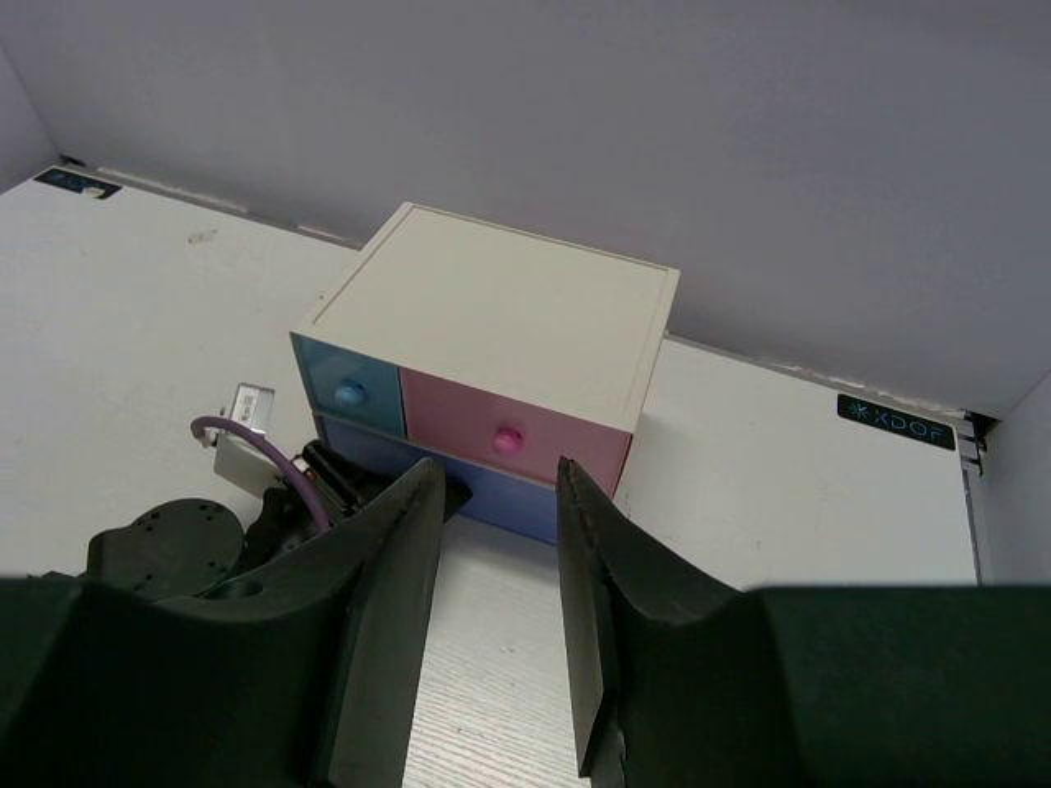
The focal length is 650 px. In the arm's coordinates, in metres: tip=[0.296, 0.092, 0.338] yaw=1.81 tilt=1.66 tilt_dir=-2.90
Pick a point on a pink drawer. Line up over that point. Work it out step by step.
Pink drawer: pixel (477, 426)
Going straight down, the gripper lands: below the picture
Offset right in the picture: about -0.014 m
Offset up in the picture: about 0.192 m
Picture right, in the arm's axes = (cos(yaw), sin(yaw)) = (cos(1.81), sin(1.81)) = (-0.237, 0.972)
Picture up, in the arm's axes = (-sin(yaw), cos(yaw)) = (-0.972, -0.237)
Move = offset right * picture right + offset up * picture up = -0.014 * (-0.237, 0.972) + 0.192 * (-0.972, -0.237) = (-0.183, -0.059) m
Target = tip + move = (0.296, 0.092) + (-0.183, -0.059) = (0.113, 0.033) m
Length of the move = sqrt((-0.183)^2 + (-0.059)^2) = 0.192 m
Lined up before the move (within 0.02 m)? 0.192 >= 0.02, so no
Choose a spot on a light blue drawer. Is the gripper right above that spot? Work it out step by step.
Light blue drawer: pixel (352, 386)
Going straight down, the gripper lands: below the picture
Offset right in the picture: about -0.099 m
Offset up in the picture: about 0.217 m
Picture right, in the arm's axes = (cos(yaw), sin(yaw)) = (cos(1.81), sin(1.81)) = (-0.237, 0.972)
Picture up, in the arm's axes = (-sin(yaw), cos(yaw)) = (-0.972, -0.237)
Move = offset right * picture right + offset up * picture up = -0.099 * (-0.237, 0.972) + 0.217 * (-0.972, -0.237) = (-0.187, -0.148) m
Target = tip + move = (0.296, 0.092) + (-0.187, -0.148) = (0.109, -0.056) m
Length of the move = sqrt((-0.187)^2 + (-0.148)^2) = 0.238 m
Lined up (within 0.02 m)? 0.238 >= 0.02, so no
